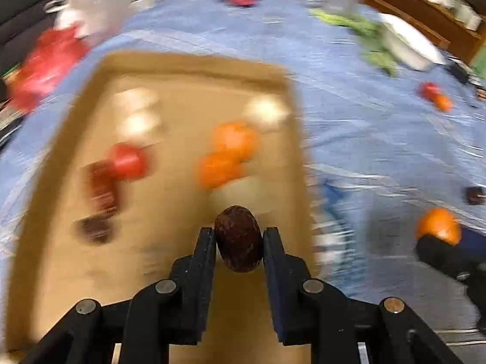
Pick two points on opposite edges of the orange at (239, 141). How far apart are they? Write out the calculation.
Physical size ~ 4.0 cm
Edge pixels: (213, 130), (256, 149)
Size in the image = sqrt((256 - 213)**2 + (149 - 130)**2) = 47 px
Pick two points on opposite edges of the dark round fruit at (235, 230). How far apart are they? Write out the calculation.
Physical size ~ 3.1 cm
Edge pixels: (228, 207), (249, 270)
Size in the image = sqrt((249 - 228)**2 + (270 - 207)**2) = 66 px
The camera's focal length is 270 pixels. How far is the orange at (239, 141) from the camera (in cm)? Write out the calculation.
Depth = focal length * physical size / size in the image = 270 * 4.0 / 47 = 23.0 cm
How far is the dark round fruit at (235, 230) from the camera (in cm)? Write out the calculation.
Depth = focal length * physical size / size in the image = 270 * 3.1 / 66 = 12.7 cm
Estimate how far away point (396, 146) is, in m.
0.292
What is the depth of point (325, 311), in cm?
6.5
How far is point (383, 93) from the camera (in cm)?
34.8
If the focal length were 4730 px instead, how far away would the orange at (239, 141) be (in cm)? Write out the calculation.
Depth = focal length * physical size / size in the image = 4730 * 4.0 / 47 = 402.6 cm
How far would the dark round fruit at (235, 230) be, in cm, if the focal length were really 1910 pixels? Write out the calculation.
Depth = focal length * physical size / size in the image = 1910 * 3.1 / 66 = 89.7 cm
